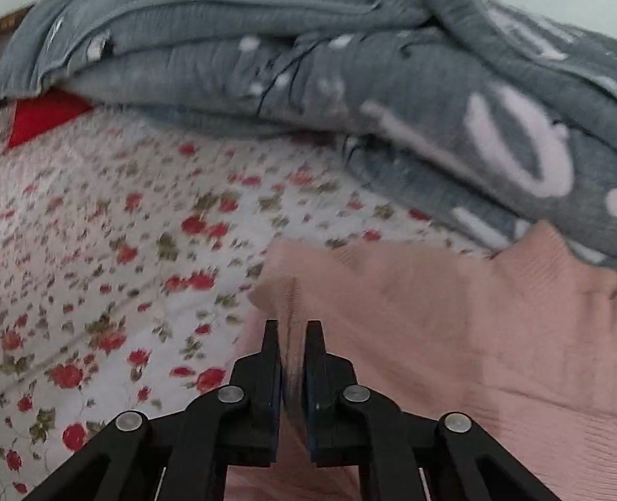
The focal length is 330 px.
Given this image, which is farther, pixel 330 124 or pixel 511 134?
pixel 330 124

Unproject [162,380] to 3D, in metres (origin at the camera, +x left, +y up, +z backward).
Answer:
(0.079, -0.072, -0.156)

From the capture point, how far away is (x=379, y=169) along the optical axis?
0.916ft

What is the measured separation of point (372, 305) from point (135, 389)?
138mm

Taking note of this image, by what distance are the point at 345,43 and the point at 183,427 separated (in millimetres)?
283

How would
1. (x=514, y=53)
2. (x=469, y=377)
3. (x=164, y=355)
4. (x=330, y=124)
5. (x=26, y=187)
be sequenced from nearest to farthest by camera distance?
(x=469, y=377) → (x=164, y=355) → (x=514, y=53) → (x=330, y=124) → (x=26, y=187)

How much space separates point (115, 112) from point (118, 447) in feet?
2.17

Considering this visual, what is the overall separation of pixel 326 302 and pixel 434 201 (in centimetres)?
14.4

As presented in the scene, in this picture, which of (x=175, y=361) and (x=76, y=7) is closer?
(x=175, y=361)

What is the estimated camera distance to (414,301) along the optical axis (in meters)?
0.18

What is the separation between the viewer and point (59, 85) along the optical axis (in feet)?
1.47

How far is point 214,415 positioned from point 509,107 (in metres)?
0.25

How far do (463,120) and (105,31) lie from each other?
1.452ft

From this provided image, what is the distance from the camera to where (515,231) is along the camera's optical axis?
21.7 centimetres

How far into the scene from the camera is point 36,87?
16.46 inches

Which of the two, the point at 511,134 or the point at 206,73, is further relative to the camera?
the point at 206,73

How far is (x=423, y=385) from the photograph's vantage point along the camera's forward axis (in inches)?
5.61

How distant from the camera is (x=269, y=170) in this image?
0.32 meters

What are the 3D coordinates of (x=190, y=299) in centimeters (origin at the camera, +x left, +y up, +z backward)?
(7.6, -3.2, -20.2)

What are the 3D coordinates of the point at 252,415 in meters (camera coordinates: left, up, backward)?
(0.013, -0.041, -0.074)

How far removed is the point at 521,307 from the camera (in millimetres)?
175

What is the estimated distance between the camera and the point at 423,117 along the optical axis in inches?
8.49

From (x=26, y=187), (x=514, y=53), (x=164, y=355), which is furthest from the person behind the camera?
(x=26, y=187)
